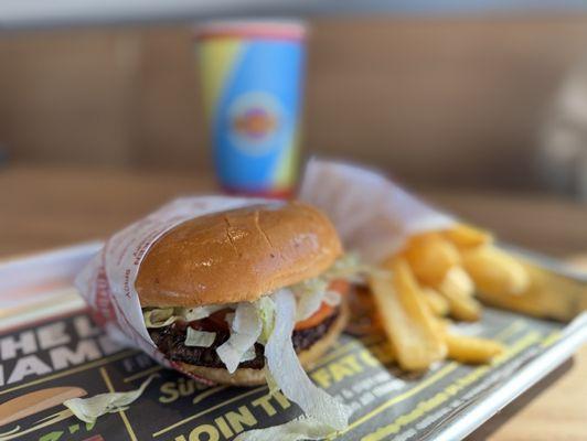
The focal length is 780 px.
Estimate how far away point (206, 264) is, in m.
0.388
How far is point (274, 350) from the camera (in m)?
0.380
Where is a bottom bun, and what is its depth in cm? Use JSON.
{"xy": [259, 375], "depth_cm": 39.6}
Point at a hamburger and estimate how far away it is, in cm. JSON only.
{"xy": [245, 292], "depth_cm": 38.7}
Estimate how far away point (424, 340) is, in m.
0.424
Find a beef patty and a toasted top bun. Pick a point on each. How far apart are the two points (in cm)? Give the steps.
Beef patty: pixel (211, 356), depth ~ 39.0 cm
Toasted top bun: pixel (236, 255), depth ~ 39.3 cm
Offset across the image ~ 5.2 cm
Depth offset = 39.3 - 39.0 = 0.3 cm
Distance = sqrt(offset across the image**2 + depth offset**2) = sqrt(5.2**2 + 0.3**2) = 5.2 cm
